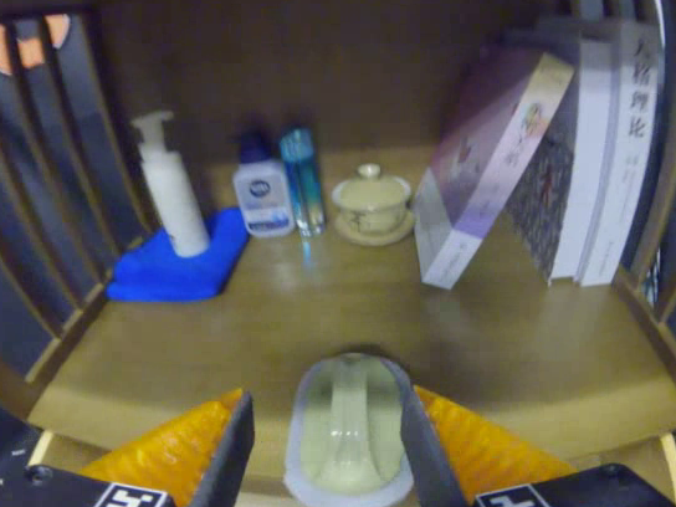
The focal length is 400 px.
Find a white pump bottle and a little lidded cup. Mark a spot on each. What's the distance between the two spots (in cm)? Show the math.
White pump bottle: at (172, 183), depth: about 39.0 cm
Little lidded cup: at (373, 201), depth: about 39.4 cm
Gap in the image plane: about 20.9 cm
Depth gap = 39.4 - 39.0 = 0.4 cm
Total distance = sqrt(gap in the image plane^2 + depth gap^2) = sqrt(20.9^2 + 0.4^2) = 20.9 cm
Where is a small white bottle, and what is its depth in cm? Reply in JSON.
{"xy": [262, 196], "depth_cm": 43.8}
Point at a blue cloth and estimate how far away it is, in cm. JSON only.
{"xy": [178, 272], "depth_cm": 38.6}
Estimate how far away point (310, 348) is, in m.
0.307
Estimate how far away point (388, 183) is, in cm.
41.6
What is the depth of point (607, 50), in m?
0.204
